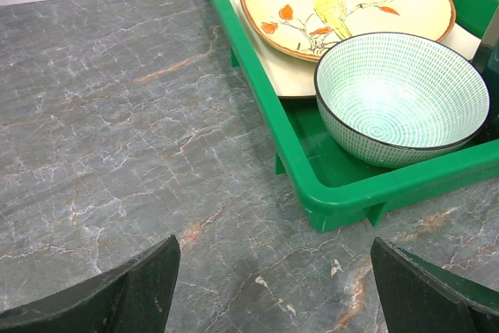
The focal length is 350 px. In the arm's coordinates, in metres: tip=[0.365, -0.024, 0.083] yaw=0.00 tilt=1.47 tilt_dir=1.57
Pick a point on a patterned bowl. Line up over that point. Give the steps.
Patterned bowl: pixel (401, 100)
Going straight down, the gripper lands at: (275, 300)
Gap right in the picture ≈ 0.095 m
Gap up in the picture ≈ 0.140 m
Picture right, in the arm's axes = (cos(yaw), sin(yaw)) = (cos(0.00), sin(0.00)) = (1.000, 0.000)
Picture up, in the arm's axes = (-sin(yaw), cos(yaw)) = (0.000, 1.000)
Move = gap right * picture right + gap up * picture up = 0.095 * (1.000, 0.000) + 0.140 * (0.000, 1.000) = (0.095, 0.140) m
New position = tip + move = (0.365, -0.024) + (0.095, 0.140) = (0.460, 0.116) m
Distance to move = sqrt(0.095^2 + 0.140^2) = 0.169 m
Lined up before the move (within 0.02 m)? 0.169 >= 0.02, so no
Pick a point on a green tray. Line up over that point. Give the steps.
Green tray: pixel (341, 191)
Going straight down, the gripper lands at: (275, 300)
Gap right in the picture ≈ 0.033 m
Gap up in the picture ≈ 0.035 m
Picture right, in the arm's axes = (cos(yaw), sin(yaw)) = (cos(0.00), sin(0.00)) = (1.000, 0.000)
Picture up, in the arm's axes = (-sin(yaw), cos(yaw)) = (0.000, 1.000)
Move = gap right * picture right + gap up * picture up = 0.033 * (1.000, 0.000) + 0.035 * (0.000, 1.000) = (0.033, 0.035) m
New position = tip + move = (0.365, -0.024) + (0.033, 0.035) = (0.398, 0.011) m
Distance to move = sqrt(0.033^2 + 0.035^2) = 0.048 m
Lined up before the move (within 0.02 m)? 0.048 >= 0.02, so no
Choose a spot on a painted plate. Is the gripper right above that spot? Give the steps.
Painted plate: pixel (302, 21)
Going straight down, the gripper lands at: (275, 300)
Gap right in the picture ≈ 0.024 m
Gap up in the picture ≈ 0.253 m
Picture right, in the arm's axes = (cos(yaw), sin(yaw)) = (cos(0.00), sin(0.00)) = (1.000, 0.000)
Picture up, in the arm's axes = (-sin(yaw), cos(yaw)) = (0.000, 1.000)
Move = gap right * picture right + gap up * picture up = 0.024 * (1.000, 0.000) + 0.253 * (0.000, 1.000) = (0.024, 0.253) m
New position = tip + move = (0.365, -0.024) + (0.024, 0.253) = (0.389, 0.229) m
Distance to move = sqrt(0.024^2 + 0.253^2) = 0.254 m
Lined up (within 0.02 m)? 0.254 >= 0.02, so no
